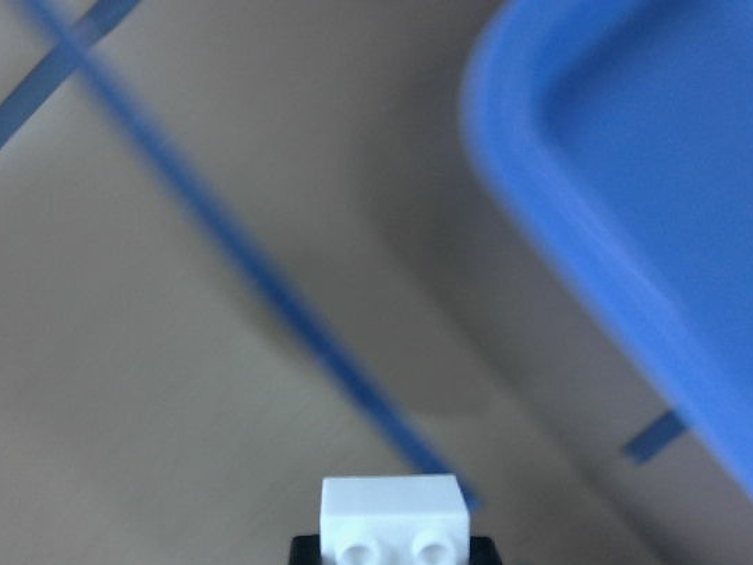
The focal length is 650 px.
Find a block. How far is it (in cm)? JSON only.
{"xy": [392, 530], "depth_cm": 14.4}
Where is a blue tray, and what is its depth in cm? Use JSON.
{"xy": [628, 122], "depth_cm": 21.9}
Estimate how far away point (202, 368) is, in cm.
24.4
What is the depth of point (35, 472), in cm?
25.5
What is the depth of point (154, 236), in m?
0.237
